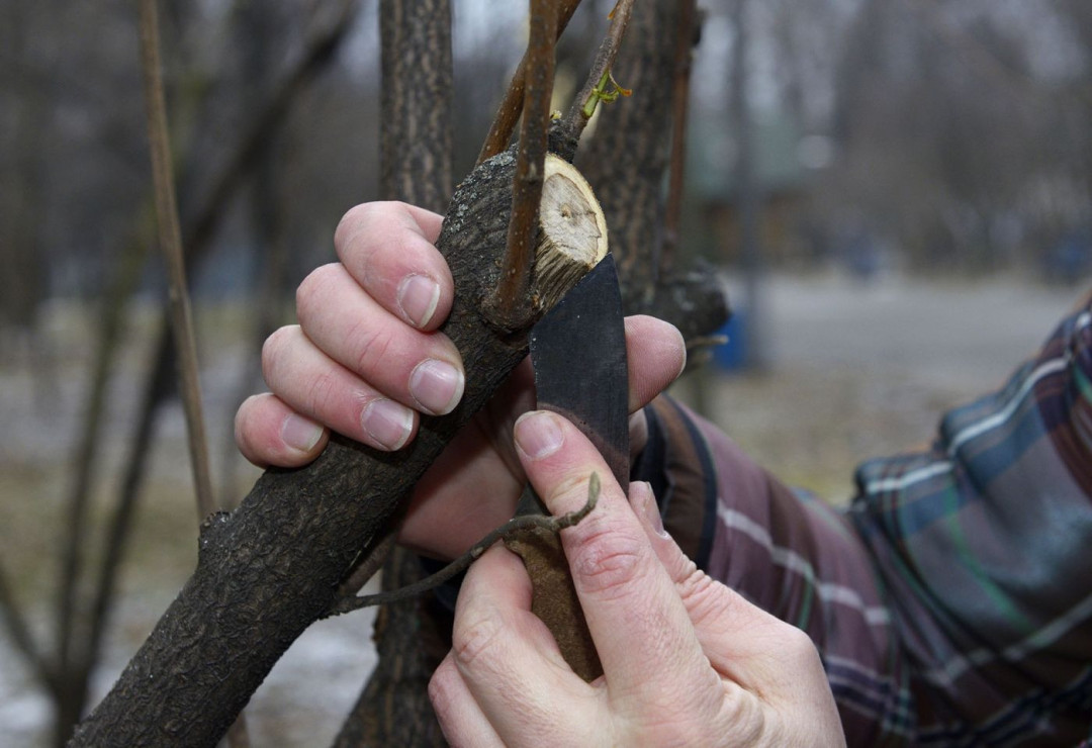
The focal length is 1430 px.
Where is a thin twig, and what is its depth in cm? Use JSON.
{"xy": [476, 552], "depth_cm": 43.6}
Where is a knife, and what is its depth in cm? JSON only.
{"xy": [598, 413], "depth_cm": 43.4}
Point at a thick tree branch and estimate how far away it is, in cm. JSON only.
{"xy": [304, 526], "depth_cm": 42.8}
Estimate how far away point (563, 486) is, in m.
0.41
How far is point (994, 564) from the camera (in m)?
0.61
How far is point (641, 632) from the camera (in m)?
0.40
